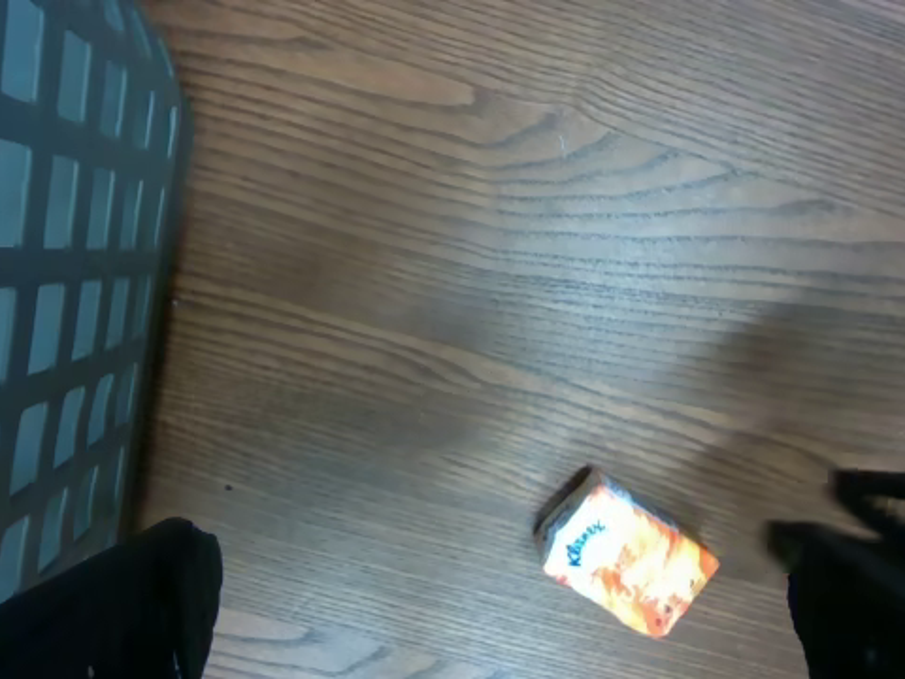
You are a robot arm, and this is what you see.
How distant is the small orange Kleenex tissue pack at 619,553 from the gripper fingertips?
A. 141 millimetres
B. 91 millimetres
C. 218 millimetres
C
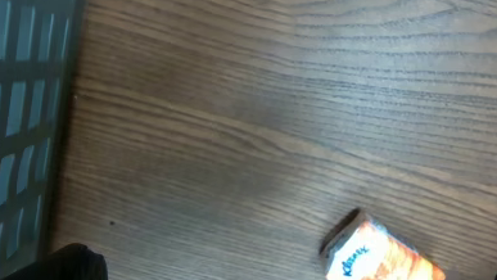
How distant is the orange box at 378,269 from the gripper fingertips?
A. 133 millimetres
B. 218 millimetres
B
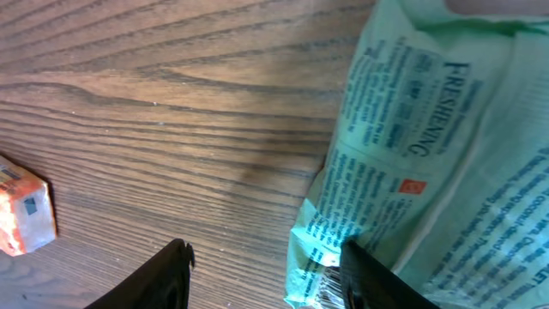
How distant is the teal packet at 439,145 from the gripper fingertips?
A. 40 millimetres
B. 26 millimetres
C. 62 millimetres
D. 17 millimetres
C
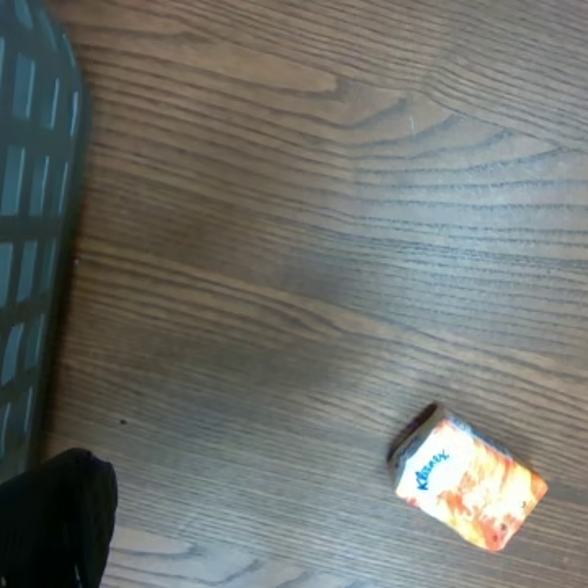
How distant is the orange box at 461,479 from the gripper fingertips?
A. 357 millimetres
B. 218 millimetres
B
